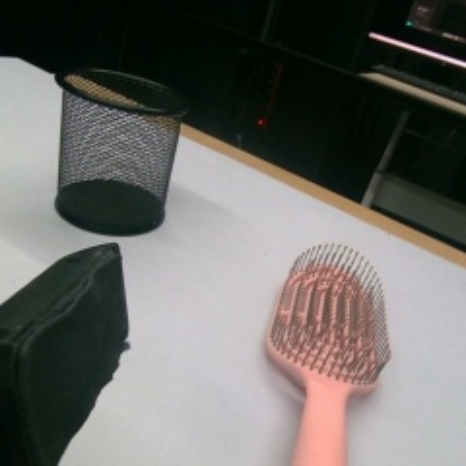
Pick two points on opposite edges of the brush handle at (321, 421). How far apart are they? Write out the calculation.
Physical size: about 1.9 cm
Opposite edges: (302, 421), (343, 422)
Size in pixels = sqrt((343 - 302)^2 + (422 - 421)^2) = 41 px
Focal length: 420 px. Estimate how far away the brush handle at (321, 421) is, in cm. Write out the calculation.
Depth = focal length * physical size / size in pixels = 420 * 1.9 / 41 = 19.5 cm
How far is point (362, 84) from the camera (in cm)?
112.4
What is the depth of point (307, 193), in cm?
54.0
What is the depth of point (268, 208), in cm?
43.1
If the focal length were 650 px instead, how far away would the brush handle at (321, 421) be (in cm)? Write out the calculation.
Depth = focal length * physical size / size in pixels = 650 * 1.9 / 41 = 30.1 cm
